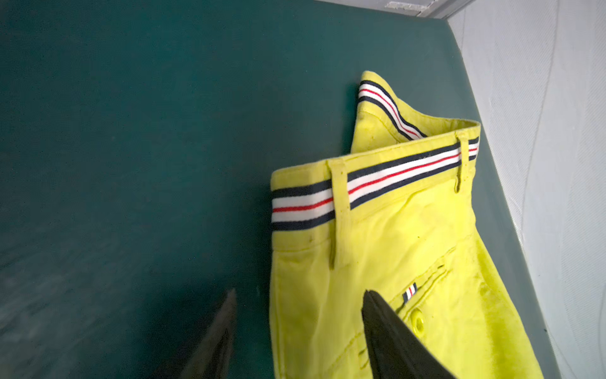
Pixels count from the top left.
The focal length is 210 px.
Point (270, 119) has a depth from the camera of 13.5 cm.
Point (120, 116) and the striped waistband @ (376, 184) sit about 13.2 cm from each other.
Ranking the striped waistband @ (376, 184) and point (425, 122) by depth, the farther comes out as point (425, 122).
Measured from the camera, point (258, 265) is 11.5 cm away.
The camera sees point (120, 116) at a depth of 9.2 cm.
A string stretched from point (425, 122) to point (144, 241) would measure 25.5 cm.
